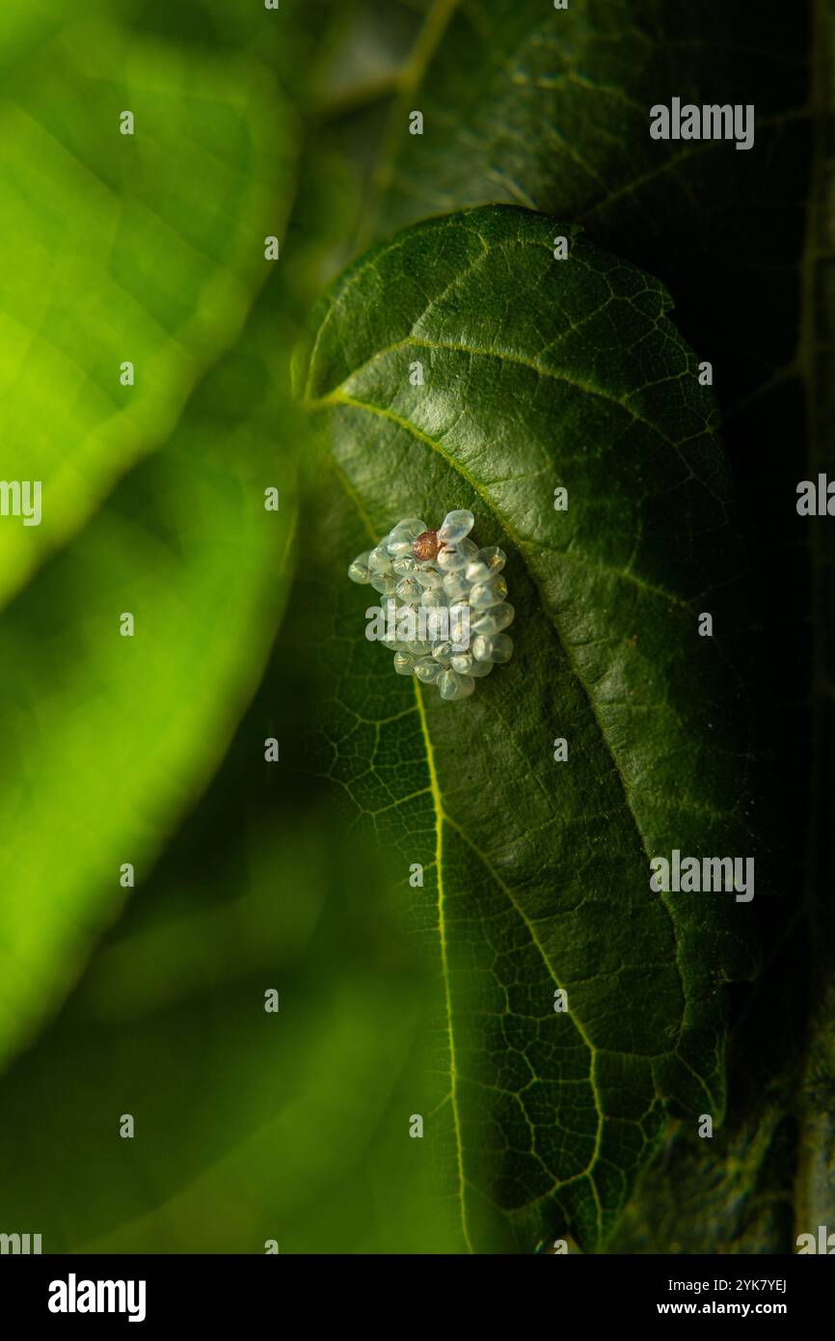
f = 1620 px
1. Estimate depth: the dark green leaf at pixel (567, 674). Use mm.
Approximately 84 mm.
